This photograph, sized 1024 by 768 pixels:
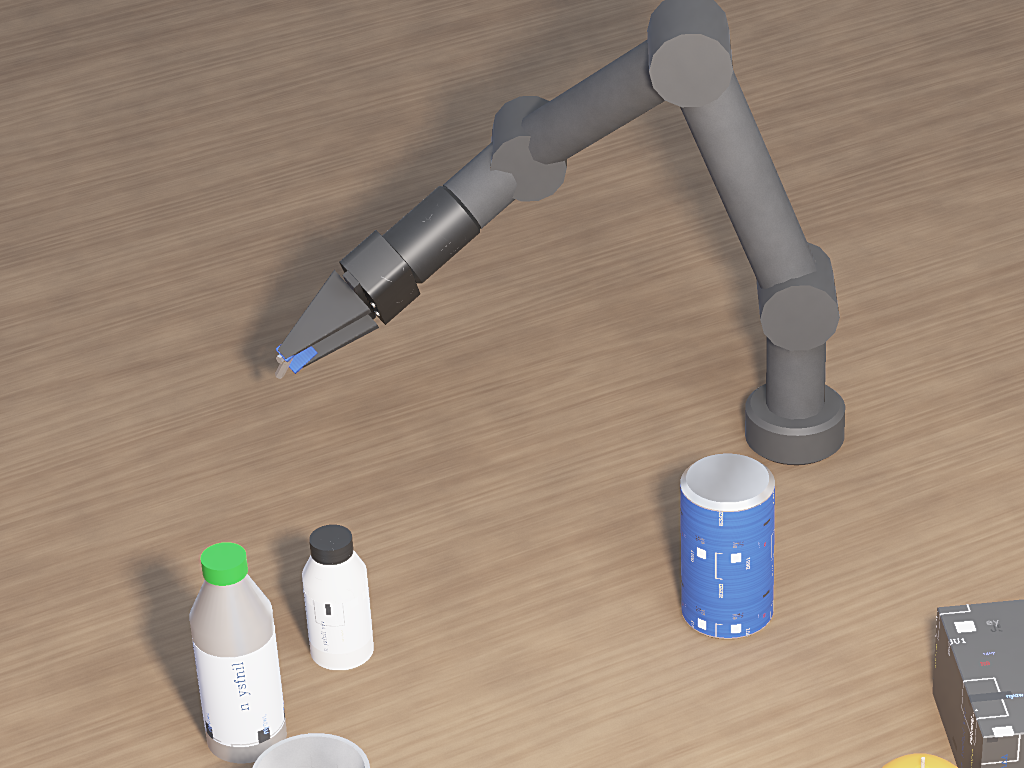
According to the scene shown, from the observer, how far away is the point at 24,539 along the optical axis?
208.9cm

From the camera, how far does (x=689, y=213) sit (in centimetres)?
244.5

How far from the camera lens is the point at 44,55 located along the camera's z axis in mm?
2756

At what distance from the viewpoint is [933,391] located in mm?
2199

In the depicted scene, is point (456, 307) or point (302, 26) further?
point (302, 26)

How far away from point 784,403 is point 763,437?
3.2 cm

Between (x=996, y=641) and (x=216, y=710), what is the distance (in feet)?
1.72

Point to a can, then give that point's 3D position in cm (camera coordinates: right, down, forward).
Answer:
(727, 546), at (15.0, 11.3, 190.2)

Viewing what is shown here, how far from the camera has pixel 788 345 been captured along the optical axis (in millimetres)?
2065

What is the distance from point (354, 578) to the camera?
6.267 ft

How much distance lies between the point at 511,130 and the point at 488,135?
18.46 inches

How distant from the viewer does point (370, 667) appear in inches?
76.62

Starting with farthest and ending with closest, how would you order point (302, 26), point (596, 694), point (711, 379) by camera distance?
point (302, 26), point (711, 379), point (596, 694)

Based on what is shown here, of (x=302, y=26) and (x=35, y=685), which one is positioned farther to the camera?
(x=302, y=26)

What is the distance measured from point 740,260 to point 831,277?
31.0 centimetres

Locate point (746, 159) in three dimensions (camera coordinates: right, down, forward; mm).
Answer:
(170, -163, 1988)

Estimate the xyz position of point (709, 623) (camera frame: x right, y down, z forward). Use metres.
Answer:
(0.140, 0.170, 1.945)

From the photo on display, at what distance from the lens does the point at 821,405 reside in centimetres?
212.0
